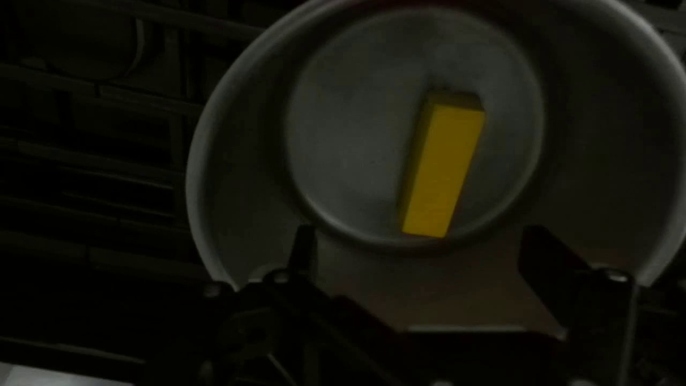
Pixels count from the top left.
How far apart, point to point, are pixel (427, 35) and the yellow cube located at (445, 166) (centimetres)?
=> About 7 centimetres.
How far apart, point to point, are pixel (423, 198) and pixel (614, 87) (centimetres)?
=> About 10 centimetres.
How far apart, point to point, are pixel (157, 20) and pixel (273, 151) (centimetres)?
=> About 9 centimetres.
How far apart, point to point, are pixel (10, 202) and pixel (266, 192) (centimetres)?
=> About 21 centimetres.
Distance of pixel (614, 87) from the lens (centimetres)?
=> About 15 centimetres.
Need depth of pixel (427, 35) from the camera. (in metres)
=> About 0.20 metres.
